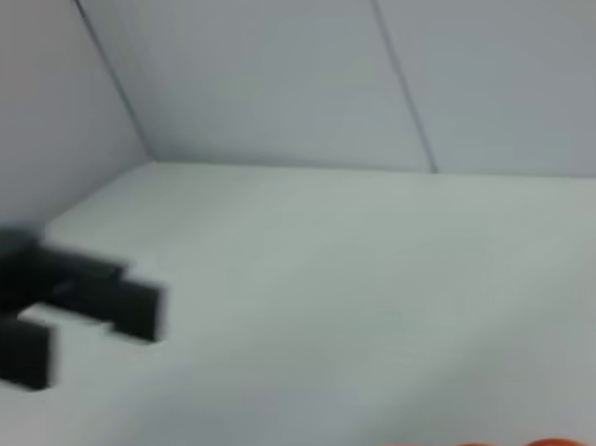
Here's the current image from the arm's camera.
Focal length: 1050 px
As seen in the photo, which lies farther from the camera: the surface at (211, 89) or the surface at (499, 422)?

the surface at (211, 89)

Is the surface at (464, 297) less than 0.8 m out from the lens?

yep

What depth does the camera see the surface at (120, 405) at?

0.584 m

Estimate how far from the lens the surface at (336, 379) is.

0.514 m

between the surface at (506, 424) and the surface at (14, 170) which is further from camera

the surface at (14, 170)

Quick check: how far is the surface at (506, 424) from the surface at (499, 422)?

0.004 m

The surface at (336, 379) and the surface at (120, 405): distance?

0.140 m

